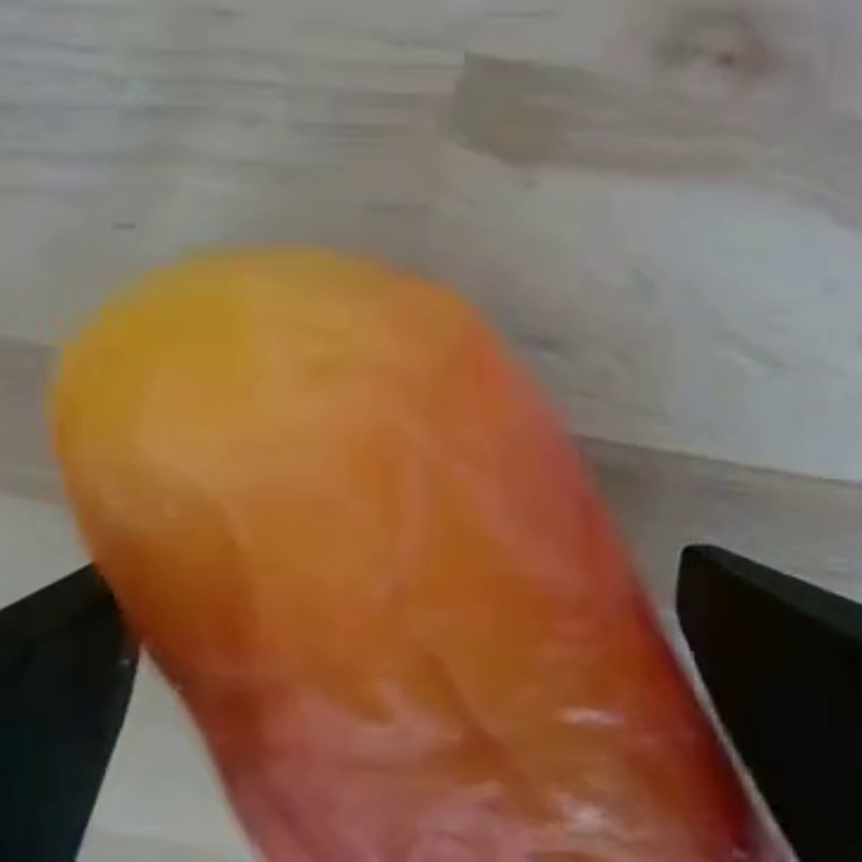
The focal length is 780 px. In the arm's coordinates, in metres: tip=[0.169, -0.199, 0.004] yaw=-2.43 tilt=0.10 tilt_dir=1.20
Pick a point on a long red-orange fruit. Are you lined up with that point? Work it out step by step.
Long red-orange fruit: at (355, 551)
Spot straight below the gripper: (408, 574)
Error right in the picture ≈ -0.005 m
Error up in the picture ≈ 0.023 m
Picture right, in the arm's axes = (cos(yaw), sin(yaw)) = (cos(-2.43), sin(-2.43)) = (-0.757, -0.653)
Picture up, in the arm's axes = (-sin(yaw), cos(yaw)) = (0.653, -0.757)
Move = error right · picture right + error up · picture up = -0.005 · (-0.757, -0.653) + 0.023 · (0.653, -0.757) = (0.019, -0.014) m
Goal = tip + move = (0.169, -0.199) + (0.019, -0.014) = (0.188, -0.213) m
Length of the move = √(0.019² + (-0.014)²) = 0.024 m
Lined up (within 0.02 m)? 0.024 ≥ 0.02, so no
